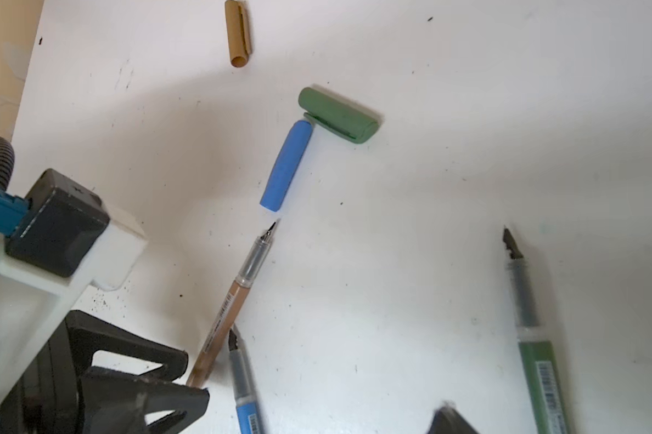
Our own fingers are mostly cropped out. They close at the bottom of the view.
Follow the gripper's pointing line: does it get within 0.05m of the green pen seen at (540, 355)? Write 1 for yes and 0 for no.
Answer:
0
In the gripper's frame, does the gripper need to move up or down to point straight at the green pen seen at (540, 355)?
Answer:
Shift down.
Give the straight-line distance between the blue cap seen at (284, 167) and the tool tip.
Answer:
Looks like 0.166m.
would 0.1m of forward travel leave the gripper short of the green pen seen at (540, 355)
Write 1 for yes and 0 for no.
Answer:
0
